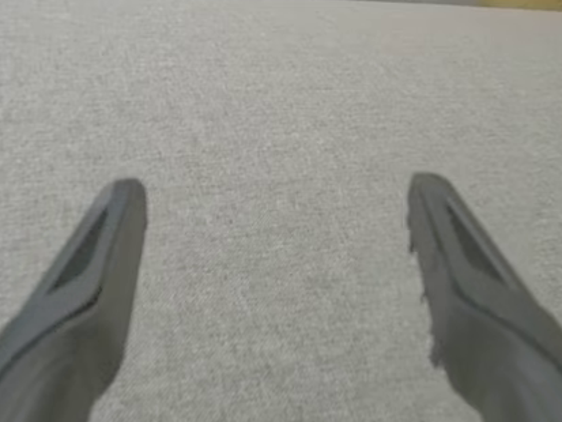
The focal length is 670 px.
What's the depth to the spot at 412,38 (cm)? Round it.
Roughly 36cm from the viewpoint.
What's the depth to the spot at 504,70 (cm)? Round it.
Roughly 35cm from the viewpoint.
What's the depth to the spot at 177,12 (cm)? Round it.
Roughly 34cm from the viewpoint.
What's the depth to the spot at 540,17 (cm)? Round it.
Roughly 46cm from the viewpoint.
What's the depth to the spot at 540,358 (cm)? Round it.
Roughly 7cm from the viewpoint.
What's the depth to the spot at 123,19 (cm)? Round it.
Roughly 32cm from the viewpoint.
